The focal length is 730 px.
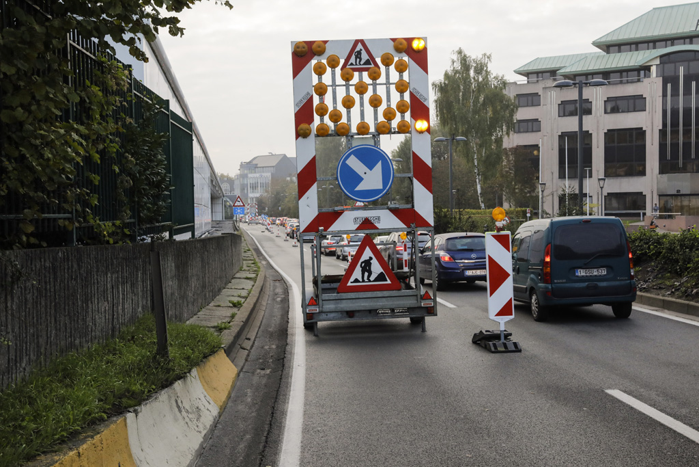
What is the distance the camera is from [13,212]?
564 cm

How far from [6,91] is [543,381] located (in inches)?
209

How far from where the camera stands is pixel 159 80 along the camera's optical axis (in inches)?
684

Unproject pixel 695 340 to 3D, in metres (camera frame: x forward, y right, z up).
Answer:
(9.19, 4.38, -1.35)

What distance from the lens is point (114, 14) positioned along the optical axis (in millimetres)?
5043

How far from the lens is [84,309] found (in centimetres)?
613

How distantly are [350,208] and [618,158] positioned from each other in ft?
240

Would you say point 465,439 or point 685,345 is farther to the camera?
point 685,345

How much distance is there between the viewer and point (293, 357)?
891cm

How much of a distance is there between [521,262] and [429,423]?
24.0ft

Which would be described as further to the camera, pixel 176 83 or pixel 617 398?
pixel 176 83

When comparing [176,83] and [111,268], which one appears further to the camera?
[176,83]

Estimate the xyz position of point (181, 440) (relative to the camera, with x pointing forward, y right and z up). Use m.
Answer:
(5.03, -1.16, -1.43)

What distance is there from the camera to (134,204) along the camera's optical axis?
8797 mm

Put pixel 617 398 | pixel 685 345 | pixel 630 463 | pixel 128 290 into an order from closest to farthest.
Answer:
pixel 630 463 < pixel 617 398 < pixel 128 290 < pixel 685 345

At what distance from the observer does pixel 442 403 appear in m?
6.29

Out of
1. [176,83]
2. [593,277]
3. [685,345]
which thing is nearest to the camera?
[685,345]

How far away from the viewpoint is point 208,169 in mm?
38594

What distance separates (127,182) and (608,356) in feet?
19.0

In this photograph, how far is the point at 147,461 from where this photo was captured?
14.6 ft

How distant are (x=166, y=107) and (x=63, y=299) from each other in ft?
21.2

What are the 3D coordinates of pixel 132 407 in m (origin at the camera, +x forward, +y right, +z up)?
(4.83, -1.44, -1.15)

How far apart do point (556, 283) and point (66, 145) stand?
800 cm
